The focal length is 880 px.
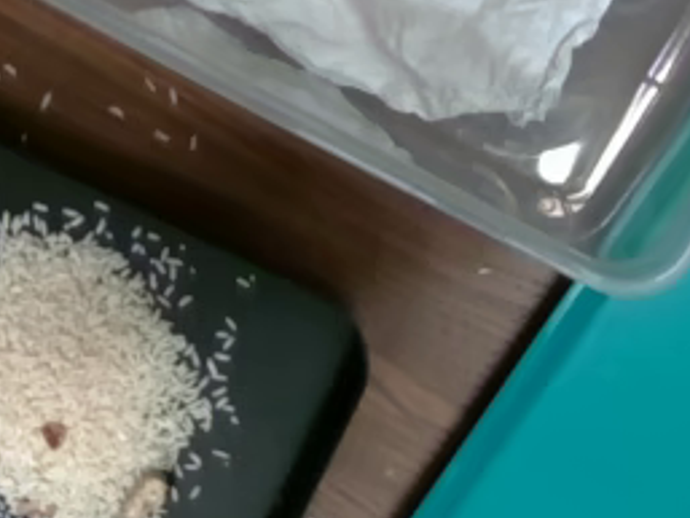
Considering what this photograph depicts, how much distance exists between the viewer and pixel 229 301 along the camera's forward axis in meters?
0.34

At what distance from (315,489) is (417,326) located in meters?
0.08

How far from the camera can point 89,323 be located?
352 millimetres

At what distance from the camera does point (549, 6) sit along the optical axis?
25.8 cm

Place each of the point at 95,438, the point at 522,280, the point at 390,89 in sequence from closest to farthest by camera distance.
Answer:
the point at 390,89, the point at 522,280, the point at 95,438

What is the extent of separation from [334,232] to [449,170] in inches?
1.99

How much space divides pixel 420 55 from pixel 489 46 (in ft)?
0.07

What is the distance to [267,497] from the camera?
1.182 feet

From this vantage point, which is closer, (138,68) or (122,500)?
(138,68)

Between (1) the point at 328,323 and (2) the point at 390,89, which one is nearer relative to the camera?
(2) the point at 390,89

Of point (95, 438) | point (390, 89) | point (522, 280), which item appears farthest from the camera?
point (95, 438)

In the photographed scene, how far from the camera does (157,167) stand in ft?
1.12

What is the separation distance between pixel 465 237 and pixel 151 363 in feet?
0.44

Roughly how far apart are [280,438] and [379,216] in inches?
3.85

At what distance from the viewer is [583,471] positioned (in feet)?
1.12

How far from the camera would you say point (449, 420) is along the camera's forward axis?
1.138 ft

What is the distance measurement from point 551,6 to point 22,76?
20.7 cm

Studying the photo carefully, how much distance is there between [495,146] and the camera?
31.8 centimetres

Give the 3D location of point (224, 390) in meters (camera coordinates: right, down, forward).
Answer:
(-0.047, 0.051, 0.353)

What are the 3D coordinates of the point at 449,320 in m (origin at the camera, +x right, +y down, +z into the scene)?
(0.041, 0.023, 0.339)

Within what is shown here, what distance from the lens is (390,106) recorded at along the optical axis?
0.29 meters

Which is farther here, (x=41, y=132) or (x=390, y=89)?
(x=41, y=132)

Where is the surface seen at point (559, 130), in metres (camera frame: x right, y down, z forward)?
(0.079, -0.047, 0.314)
